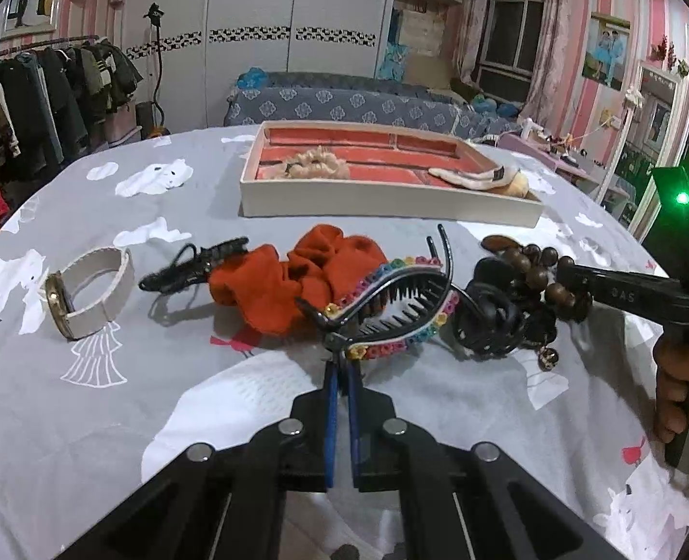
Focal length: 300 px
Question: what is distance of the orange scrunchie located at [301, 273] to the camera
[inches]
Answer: 5.9

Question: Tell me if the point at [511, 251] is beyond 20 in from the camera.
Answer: nope

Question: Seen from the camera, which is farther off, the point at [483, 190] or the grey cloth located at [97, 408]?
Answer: point at [483, 190]

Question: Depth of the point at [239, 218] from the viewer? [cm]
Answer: 24.8

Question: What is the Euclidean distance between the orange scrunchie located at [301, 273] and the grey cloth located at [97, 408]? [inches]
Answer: 5.4

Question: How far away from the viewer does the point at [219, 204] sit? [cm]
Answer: 26.2

